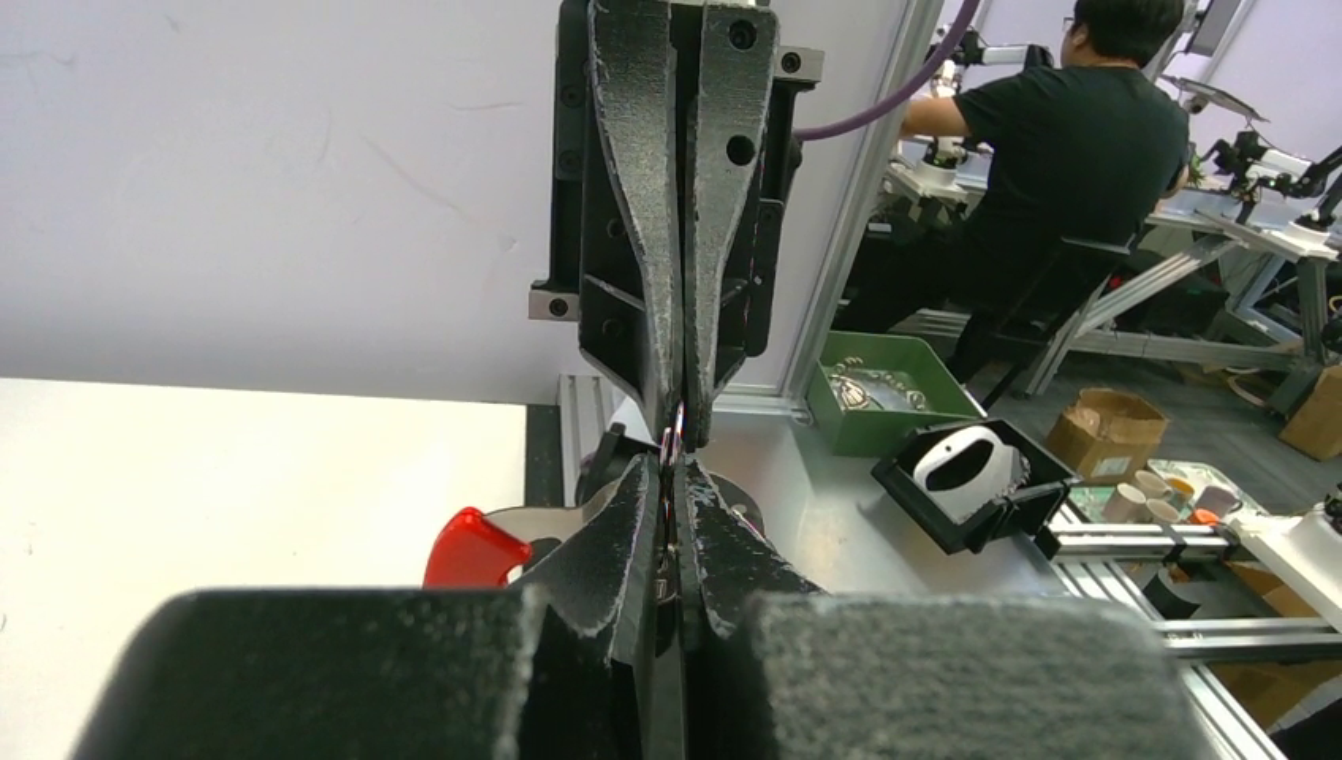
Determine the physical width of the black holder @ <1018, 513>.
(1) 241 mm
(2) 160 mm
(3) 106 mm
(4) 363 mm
2
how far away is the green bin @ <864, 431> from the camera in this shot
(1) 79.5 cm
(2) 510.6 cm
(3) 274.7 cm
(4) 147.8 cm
1
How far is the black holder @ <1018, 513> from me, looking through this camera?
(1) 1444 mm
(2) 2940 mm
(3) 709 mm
3
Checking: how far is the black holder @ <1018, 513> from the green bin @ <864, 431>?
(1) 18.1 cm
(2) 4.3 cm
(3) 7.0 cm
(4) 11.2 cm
1
